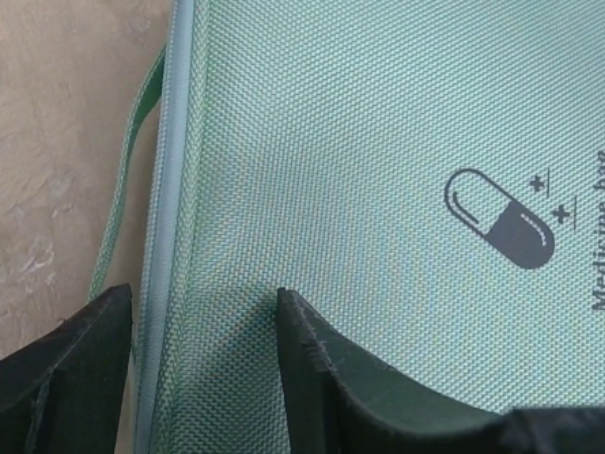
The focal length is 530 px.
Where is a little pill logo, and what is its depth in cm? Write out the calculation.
Position in the image: (481, 204)
Opposite edges: (449, 179), (549, 259)
Apparent size = √((549 - 449)² + (259 - 179)²) = 128 px
Physical size ≈ 4.1 cm
Depth = focal length · physical size / apparent size = 530 · 4.1 / 128 = 17.0 cm
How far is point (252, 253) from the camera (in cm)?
15.2
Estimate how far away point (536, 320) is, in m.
0.163
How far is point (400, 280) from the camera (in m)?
0.159
